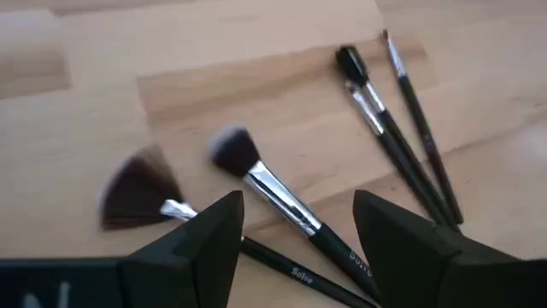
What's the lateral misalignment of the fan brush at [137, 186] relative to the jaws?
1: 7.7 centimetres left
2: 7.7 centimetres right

1

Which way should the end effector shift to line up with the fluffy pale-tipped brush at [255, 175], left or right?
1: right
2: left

2

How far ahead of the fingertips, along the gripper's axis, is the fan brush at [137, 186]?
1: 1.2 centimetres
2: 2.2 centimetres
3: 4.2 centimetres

2

